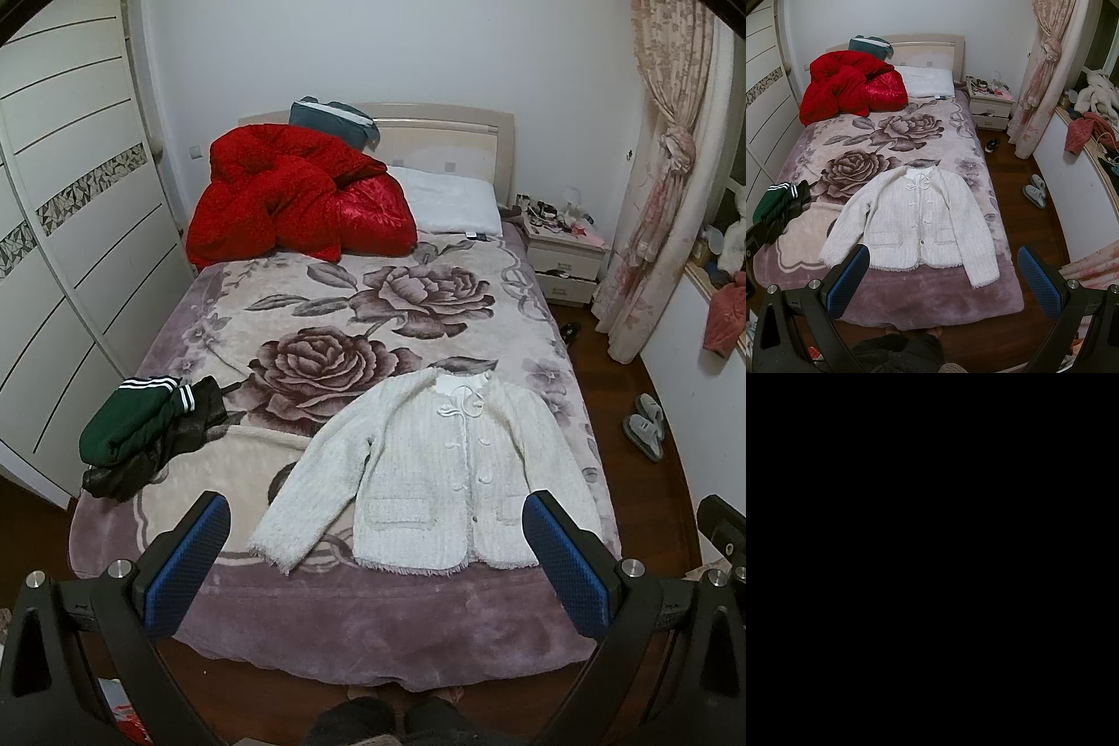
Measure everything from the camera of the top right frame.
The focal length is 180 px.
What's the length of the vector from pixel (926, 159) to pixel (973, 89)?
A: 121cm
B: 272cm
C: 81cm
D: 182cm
A
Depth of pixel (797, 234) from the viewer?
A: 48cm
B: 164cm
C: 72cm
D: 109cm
C
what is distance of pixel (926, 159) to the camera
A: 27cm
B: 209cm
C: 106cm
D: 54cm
C
